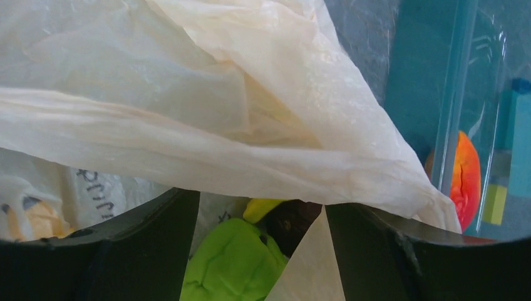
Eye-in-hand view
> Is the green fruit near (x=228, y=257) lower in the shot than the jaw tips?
Yep
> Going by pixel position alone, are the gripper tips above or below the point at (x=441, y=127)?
Below
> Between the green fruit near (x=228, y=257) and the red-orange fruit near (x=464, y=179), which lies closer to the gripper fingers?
green fruit
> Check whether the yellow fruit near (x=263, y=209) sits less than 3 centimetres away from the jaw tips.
Nope
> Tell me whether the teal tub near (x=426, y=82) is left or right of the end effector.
right
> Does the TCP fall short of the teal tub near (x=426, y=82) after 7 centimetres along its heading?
Yep
